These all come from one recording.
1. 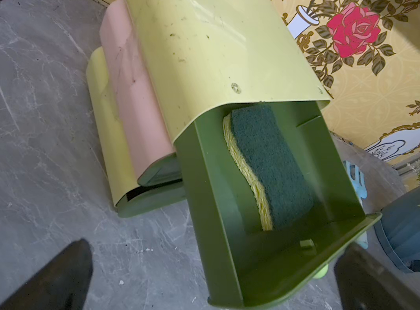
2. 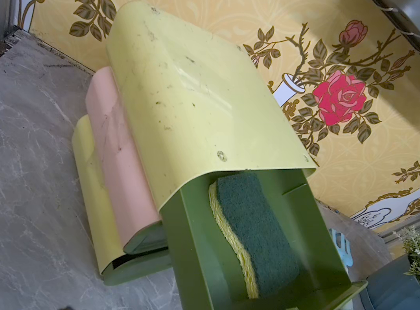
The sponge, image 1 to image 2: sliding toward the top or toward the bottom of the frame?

Toward the bottom

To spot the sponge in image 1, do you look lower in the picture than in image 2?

No

